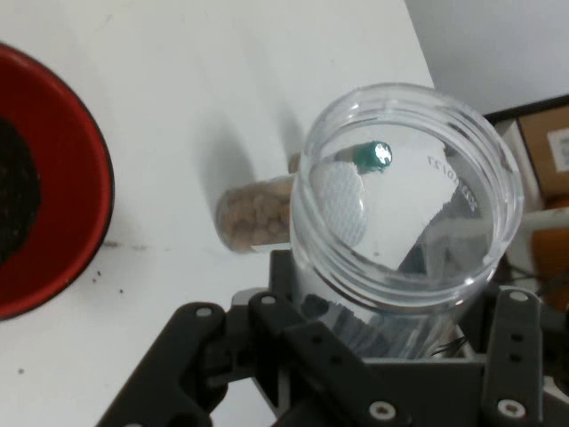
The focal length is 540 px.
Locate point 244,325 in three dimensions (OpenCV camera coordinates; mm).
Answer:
(-11, 30, 143)

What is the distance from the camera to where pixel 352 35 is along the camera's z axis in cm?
66.9

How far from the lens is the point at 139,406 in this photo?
4.05 inches

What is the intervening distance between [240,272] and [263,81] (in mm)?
195

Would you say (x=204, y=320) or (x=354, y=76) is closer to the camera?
(x=204, y=320)

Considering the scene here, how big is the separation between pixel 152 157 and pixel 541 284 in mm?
1142

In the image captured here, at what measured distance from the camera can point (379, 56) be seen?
2.323 ft

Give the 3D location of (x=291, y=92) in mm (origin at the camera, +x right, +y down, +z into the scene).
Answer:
(6, -127, 570)

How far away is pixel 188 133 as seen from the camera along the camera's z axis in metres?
0.46

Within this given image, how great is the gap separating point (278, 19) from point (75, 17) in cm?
23.3

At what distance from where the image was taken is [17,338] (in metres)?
0.35

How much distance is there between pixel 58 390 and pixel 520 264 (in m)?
1.18

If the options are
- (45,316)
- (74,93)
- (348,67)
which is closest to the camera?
(74,93)

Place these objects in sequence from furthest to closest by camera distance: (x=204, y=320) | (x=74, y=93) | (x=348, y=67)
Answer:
1. (x=348, y=67)
2. (x=74, y=93)
3. (x=204, y=320)

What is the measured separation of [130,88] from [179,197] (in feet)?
0.31

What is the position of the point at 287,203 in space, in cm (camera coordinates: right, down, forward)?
(0.2, -0.8, 42.0)

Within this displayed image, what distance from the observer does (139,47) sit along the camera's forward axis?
43.8cm

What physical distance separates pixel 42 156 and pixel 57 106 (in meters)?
0.04

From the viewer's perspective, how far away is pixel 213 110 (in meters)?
0.49

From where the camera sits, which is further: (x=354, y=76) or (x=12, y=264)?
(x=354, y=76)

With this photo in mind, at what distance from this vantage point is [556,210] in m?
1.15

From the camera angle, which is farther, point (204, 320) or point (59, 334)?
point (59, 334)

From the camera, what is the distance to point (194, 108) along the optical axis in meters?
0.47
